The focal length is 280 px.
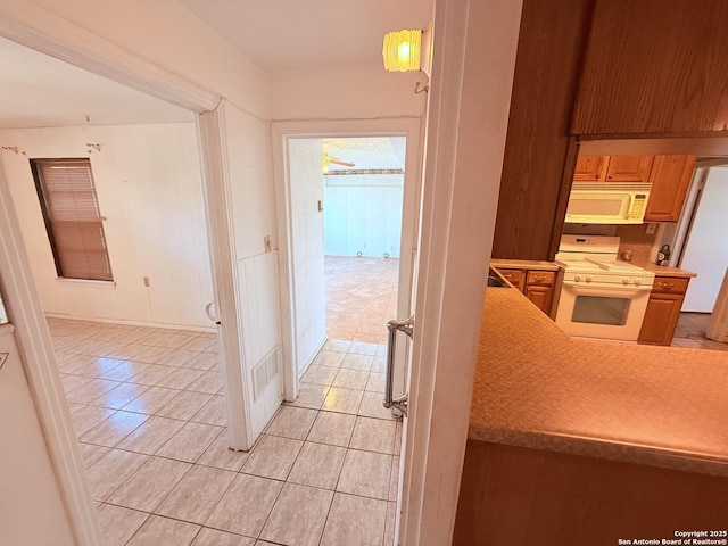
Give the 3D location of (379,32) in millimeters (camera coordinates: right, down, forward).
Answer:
(76, -1189, 1400)

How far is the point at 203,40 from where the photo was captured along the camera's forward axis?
1.33 m

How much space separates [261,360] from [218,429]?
0.60 metres

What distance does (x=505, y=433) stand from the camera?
22.5 inches

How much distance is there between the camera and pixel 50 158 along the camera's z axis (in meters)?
3.21

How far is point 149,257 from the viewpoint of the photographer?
3316mm

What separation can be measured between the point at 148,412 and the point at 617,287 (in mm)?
4028

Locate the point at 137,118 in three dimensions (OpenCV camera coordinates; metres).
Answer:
(-2.22, -1.50, 2.77)

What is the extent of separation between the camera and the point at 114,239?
333 centimetres

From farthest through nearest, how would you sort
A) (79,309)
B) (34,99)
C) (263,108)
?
1. (79,309)
2. (34,99)
3. (263,108)

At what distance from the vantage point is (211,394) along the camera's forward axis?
7.75 ft

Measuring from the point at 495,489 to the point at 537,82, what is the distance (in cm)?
196

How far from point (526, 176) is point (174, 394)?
310 cm

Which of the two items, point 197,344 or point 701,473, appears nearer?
point 701,473

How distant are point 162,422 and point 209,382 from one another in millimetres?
478

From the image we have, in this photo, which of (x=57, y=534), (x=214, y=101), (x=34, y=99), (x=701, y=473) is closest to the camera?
(x=701, y=473)

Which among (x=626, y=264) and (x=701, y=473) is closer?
(x=701, y=473)

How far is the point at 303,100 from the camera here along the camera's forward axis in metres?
1.82

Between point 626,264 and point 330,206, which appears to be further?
point 330,206

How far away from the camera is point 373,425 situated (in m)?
2.07

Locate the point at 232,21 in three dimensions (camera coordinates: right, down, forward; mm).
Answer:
(-604, -1159, 1303)

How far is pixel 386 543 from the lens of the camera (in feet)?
4.45

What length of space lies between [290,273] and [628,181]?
130 inches
